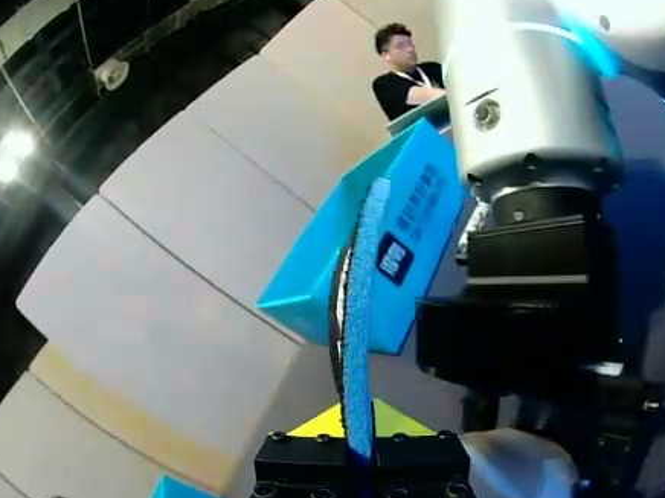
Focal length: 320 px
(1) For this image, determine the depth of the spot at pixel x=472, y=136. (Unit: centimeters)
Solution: about 14.0 centimeters
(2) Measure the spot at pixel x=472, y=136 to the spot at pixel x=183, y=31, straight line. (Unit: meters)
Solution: about 6.753 meters
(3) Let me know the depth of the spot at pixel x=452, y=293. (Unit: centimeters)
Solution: about 38.6 centimeters
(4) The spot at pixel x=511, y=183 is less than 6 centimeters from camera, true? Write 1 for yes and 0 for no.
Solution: 0
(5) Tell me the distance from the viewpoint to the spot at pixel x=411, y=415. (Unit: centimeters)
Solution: about 30.4 centimeters
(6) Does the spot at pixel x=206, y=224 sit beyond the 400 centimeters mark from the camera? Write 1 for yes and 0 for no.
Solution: 0
